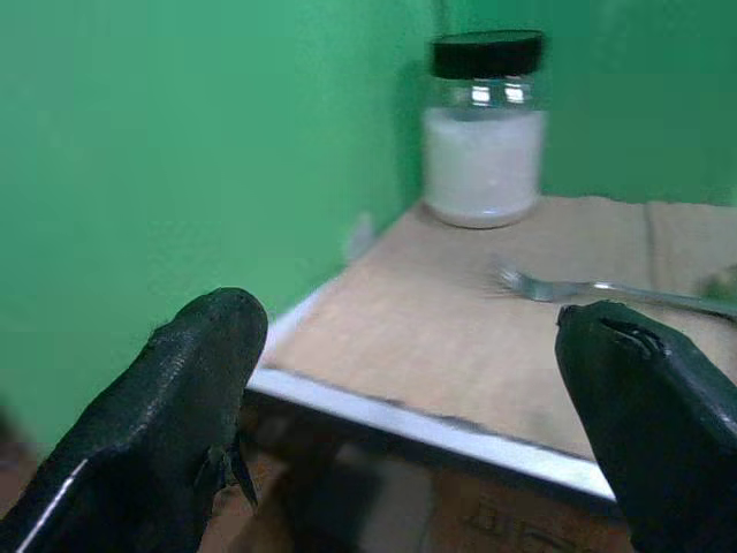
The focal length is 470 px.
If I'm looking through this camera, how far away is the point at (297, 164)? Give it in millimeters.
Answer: 330 mm
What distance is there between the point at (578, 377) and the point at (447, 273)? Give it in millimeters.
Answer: 289 mm
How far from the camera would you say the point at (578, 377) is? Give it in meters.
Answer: 0.091 m
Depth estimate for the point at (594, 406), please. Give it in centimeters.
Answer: 8.4 cm
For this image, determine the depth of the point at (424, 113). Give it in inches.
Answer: 16.4 in
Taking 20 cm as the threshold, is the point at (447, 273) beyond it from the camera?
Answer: Yes
